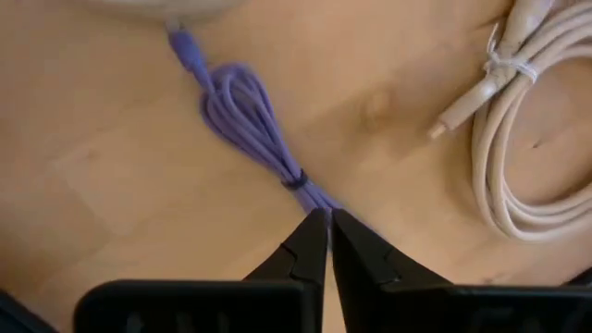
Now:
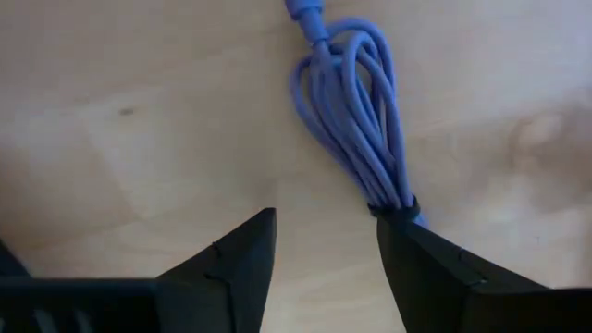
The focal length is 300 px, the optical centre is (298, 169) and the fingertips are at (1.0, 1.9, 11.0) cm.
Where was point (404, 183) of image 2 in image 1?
[290, 162]
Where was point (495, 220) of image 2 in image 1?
[369, 170]
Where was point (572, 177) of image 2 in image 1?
[407, 129]
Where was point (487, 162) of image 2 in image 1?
[351, 131]
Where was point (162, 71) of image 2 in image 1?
[113, 121]
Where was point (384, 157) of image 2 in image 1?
[271, 148]
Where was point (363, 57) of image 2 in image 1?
[239, 86]
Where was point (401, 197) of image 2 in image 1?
[291, 173]
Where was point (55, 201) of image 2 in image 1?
[46, 238]
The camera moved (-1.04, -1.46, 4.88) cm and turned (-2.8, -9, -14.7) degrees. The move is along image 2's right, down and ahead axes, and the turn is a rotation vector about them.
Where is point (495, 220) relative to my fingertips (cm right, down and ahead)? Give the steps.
Match in image 1: (369, 170)
Lens distortion: small
With the camera's turn undone = (369, 170) rotated by (2.8, 9, 14.7) degrees = (420, 180)
Parallax in x = 420 − 495 = -75 px
Pixels from centre = 420 − 298 = 122 px
Depth = (focal length × move right − pixels from centre × move ahead) ÷ parallax = (300 × (-1.04) − 122 × 4.88) ÷ (-75) = (-312 − 595.36) ÷ (-75) = -907.36 ÷ (-75) = 12.1 cm
Right of the camera = (x − centre x) × depth ÷ focal length = (495 − 298) × 12.1 ÷ 300 = 7.9 cm
Down from the camera = (y − centre y) × depth ÷ focal length = (220 − 169) × 12.1 ÷ 300 = 2.1 cm
Offset = (right, down, depth) − fingertips = (7.9, 2.1, 12.1) − (1.0, 1.9, 11.0) = (6.9, 0.2, 1.1) cm
Between the fingers? no
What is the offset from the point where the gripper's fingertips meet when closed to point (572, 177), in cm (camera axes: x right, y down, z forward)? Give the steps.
Match in image 1: (407, 129)
Lens distortion: small
With the camera's turn undone = (407, 129) rotated by (2.8, 9, 14.7) degrees = (474, 148)
Parallax in x = 474 − 572 = -98 px
Pixels from centre = 474 − 298 = 176 px
Depth = (focal length × move right − pixels from centre × move ahead) ÷ parallax = (300 × (-1.04) − 176 × 4.88) ÷ (-98) = (-312 − 858.88) ÷ (-98) = -1170.88 ÷ (-98) = 11.9 cm
Right of the camera = (x − centre x) × depth ÷ focal length = (572 − 298) × 11.9 ÷ 300 = 10.9 cm
Down from the camera = (y − centre y) × depth ÷ focal length = (177 − 169) × 11.9 ÷ 300 = 0.3 cm
Offset = (right, down, depth) − fingertips = (10.9, 0.3, 11.9) − (1.0, 1.9, 11.0) = (9.9, -1.6, 0.9) cm
Between the fingers? no
